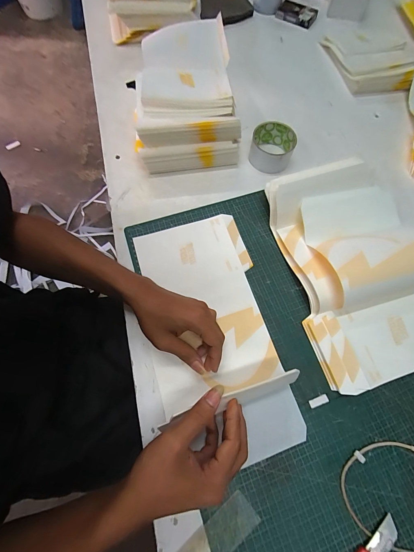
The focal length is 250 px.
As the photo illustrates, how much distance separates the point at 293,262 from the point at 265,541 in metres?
0.357

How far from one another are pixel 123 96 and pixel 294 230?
0.478m

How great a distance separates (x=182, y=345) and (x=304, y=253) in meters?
0.237

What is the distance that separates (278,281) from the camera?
402 mm

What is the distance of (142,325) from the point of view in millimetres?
312

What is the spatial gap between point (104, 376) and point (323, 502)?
350mm

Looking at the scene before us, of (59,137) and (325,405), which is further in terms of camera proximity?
(59,137)

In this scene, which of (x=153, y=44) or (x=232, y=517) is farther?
(x=153, y=44)

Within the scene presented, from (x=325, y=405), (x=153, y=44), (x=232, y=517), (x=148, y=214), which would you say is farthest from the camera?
(x=153, y=44)

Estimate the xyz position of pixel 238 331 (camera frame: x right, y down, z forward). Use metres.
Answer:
(0.048, 0.083, 0.372)

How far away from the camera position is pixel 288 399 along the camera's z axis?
1.113 feet

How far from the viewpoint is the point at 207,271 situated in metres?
0.406

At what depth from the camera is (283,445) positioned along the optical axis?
320 millimetres

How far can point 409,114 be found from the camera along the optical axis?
0.544 metres

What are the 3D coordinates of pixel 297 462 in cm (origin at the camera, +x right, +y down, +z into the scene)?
(11.7, 23.9, 31.3)

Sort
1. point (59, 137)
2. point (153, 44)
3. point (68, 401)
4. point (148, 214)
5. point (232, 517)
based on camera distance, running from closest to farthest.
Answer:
point (232, 517)
point (68, 401)
point (148, 214)
point (153, 44)
point (59, 137)

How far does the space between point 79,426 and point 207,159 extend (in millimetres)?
488

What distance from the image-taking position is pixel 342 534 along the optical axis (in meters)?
0.288

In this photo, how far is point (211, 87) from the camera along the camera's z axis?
18.28 inches

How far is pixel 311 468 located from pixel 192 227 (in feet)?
1.267

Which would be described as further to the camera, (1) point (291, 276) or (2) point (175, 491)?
(1) point (291, 276)

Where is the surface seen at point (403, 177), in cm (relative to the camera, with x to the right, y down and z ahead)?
(39.3, -19.6, 48.7)

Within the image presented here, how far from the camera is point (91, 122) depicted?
1.508m
